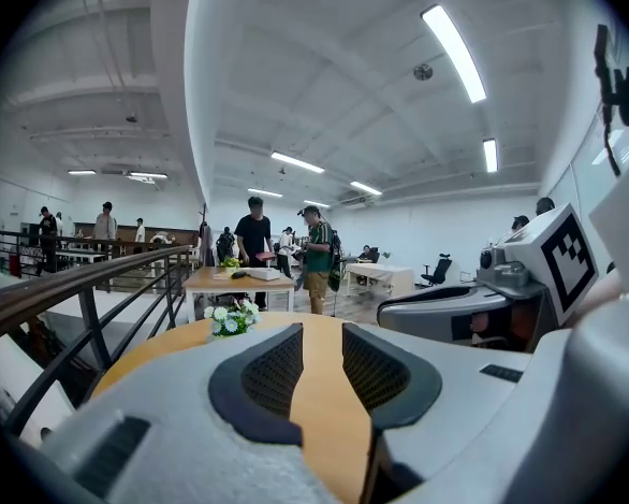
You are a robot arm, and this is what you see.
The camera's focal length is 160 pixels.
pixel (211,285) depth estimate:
4.0 ft
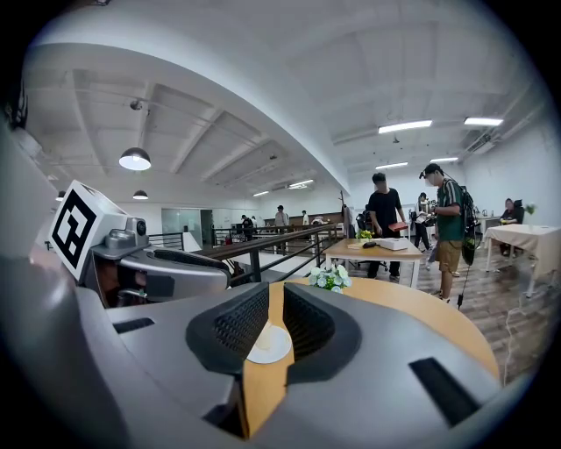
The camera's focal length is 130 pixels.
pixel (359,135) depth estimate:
9.8 ft
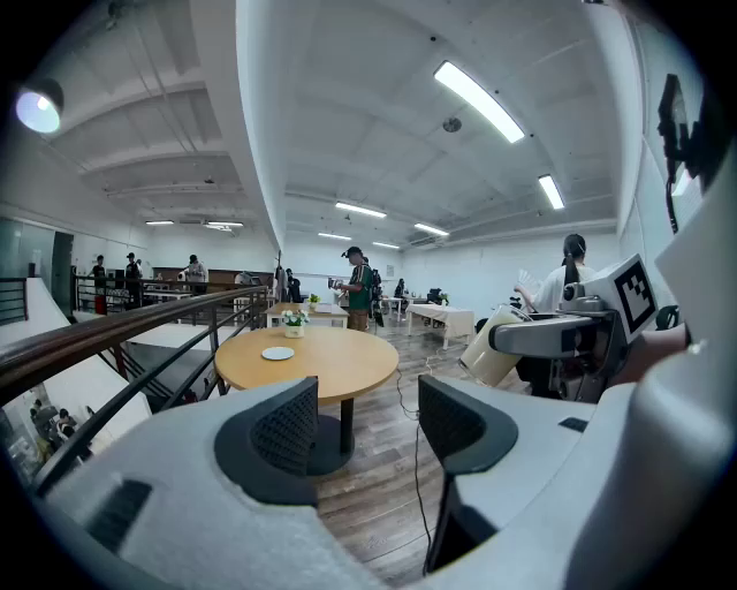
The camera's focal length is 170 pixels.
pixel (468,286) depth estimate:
17.5 ft
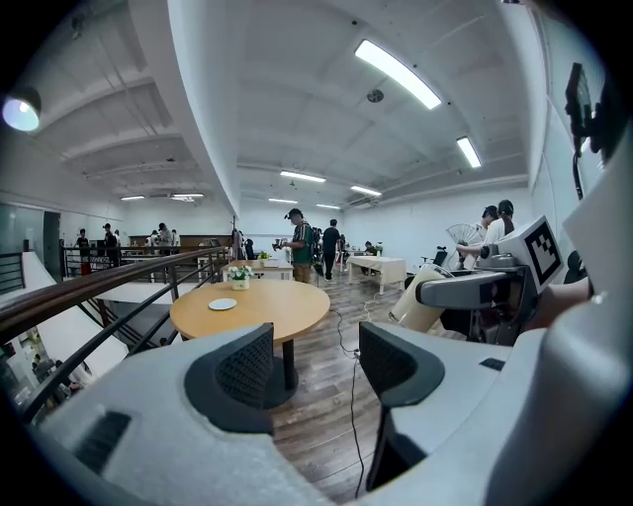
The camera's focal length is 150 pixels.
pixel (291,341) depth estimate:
2.9 ft
